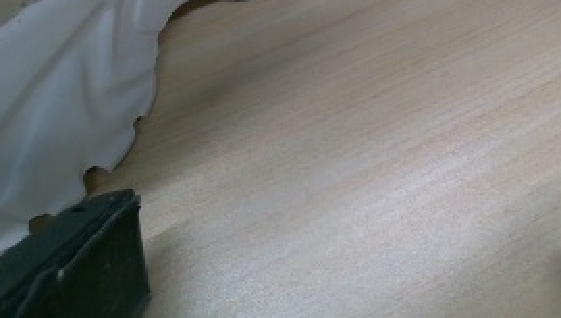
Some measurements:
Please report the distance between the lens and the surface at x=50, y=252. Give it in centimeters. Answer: About 6.5cm
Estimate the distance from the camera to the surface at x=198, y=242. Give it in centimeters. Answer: About 10.2cm
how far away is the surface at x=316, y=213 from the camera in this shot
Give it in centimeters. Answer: About 10.4cm
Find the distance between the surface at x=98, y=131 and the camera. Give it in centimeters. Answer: About 10.8cm
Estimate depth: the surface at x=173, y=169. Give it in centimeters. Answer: About 11.1cm
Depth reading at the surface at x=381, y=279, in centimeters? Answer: About 9.5cm
